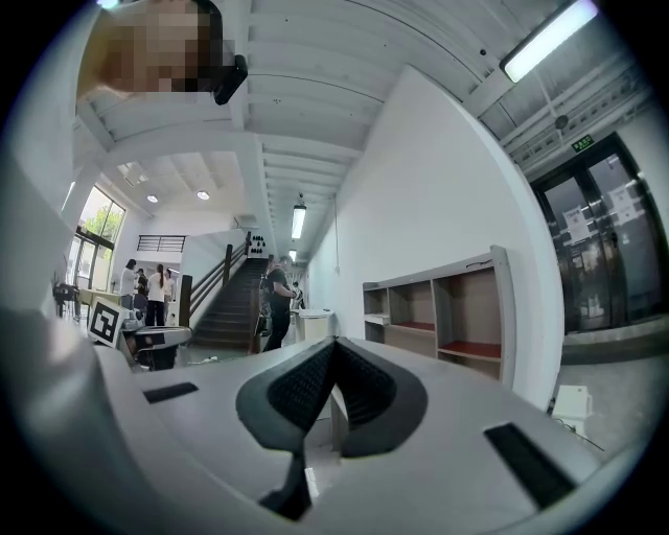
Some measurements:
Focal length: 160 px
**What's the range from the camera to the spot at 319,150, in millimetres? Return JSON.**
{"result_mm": 1723}

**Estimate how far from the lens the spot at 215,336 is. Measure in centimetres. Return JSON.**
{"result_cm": 238.9}

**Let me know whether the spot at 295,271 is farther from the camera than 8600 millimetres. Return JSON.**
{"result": false}

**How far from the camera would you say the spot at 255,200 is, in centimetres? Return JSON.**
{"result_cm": 228.5}

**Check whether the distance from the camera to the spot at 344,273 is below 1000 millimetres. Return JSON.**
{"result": false}

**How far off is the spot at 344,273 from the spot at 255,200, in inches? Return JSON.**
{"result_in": 72.6}

